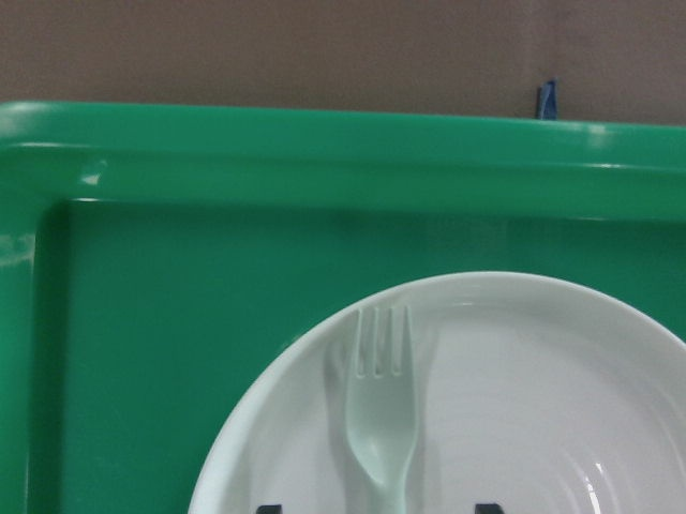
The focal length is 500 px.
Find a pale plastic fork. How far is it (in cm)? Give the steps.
Position in the image: (382, 423)
Endpoints: (345, 410), (416, 410)
Span in the image = 416 - 345 = 71 px
Physical span ≈ 2.4 cm
Distance = focal length × physical span / span in the image = 500 × 2.4 / 71 = 16.9 cm
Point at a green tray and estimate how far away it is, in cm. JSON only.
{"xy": [177, 240], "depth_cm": 17.2}
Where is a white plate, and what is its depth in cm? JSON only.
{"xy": [551, 386], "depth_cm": 16.9}
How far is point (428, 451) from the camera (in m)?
0.167
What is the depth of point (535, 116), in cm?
17.8
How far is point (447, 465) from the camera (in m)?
0.168
